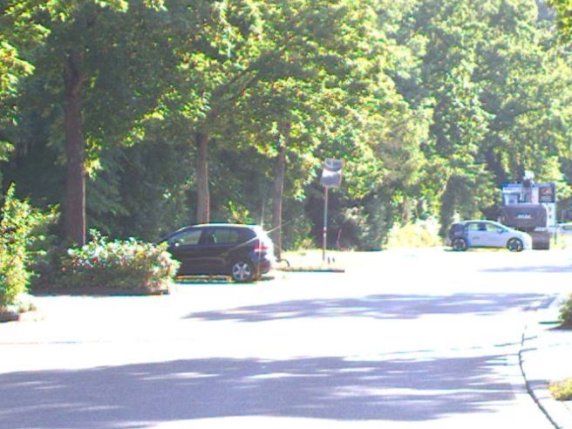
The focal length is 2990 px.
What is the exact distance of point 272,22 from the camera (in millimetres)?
66239

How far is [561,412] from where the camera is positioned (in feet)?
73.5

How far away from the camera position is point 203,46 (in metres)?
68.2

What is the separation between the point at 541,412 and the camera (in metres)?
22.4

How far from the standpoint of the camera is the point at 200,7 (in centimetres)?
6079
